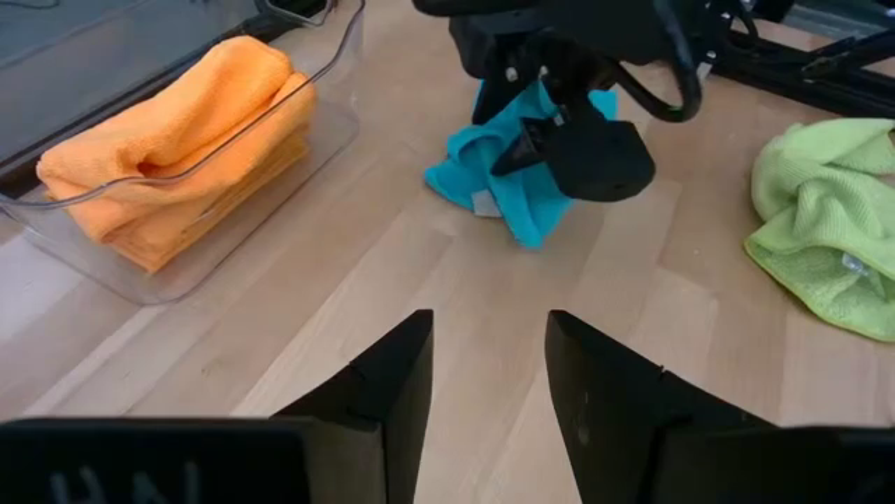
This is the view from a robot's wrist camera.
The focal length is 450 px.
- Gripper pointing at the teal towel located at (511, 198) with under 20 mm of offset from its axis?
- nope
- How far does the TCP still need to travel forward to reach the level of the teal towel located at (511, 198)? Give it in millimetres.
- 231 mm or so.
